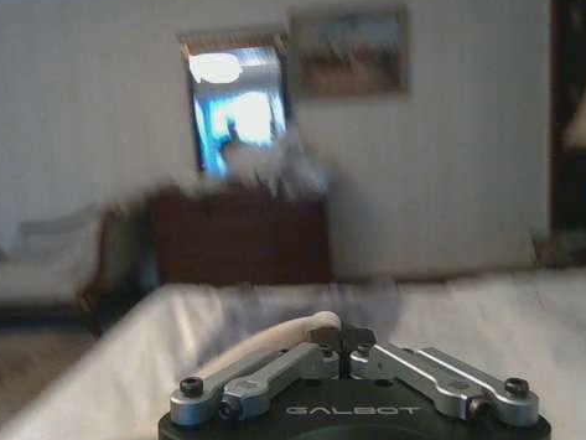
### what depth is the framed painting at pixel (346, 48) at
3.38 metres.

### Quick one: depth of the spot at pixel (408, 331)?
1.31 metres.

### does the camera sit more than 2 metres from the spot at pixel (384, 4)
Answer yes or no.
Yes.

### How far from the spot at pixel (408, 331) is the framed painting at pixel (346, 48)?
2.56 metres.

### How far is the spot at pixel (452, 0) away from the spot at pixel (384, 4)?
0.46 metres.

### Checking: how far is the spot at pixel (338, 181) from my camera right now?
3.55 metres.

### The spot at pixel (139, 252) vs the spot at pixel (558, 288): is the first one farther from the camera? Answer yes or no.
Yes.

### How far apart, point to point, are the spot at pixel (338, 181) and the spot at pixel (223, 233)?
0.95 metres.

